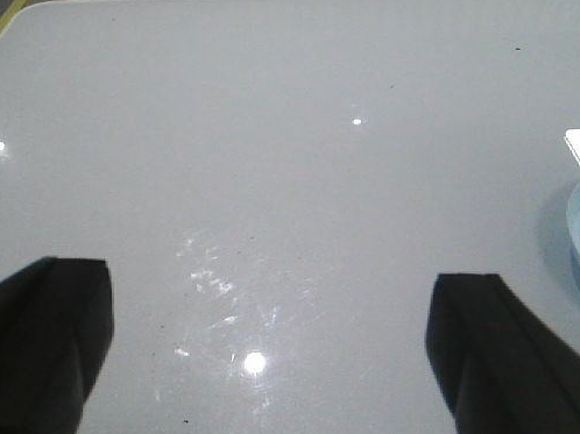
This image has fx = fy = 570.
**Question:** Given 100 cm, is the spot at 172,165 nearer the camera than that?
**Answer:** Yes

**Question:** Please report how much more distance separates the camera from the spot at 189,163 than from the spot at 384,235.
**Answer:** Roughly 7.1 cm

**Question:** How far does the camera sit from the spot at 485,83?
**Answer:** Roughly 60.1 cm

**Question:** Compute the norm of the vector from the spot at 485,83 to the spot at 445,186.
**Answer:** Roughly 17.4 cm

**Question:** Is the separation between the spot at 445,186 and the camera under 70 cm?
**Answer:** Yes

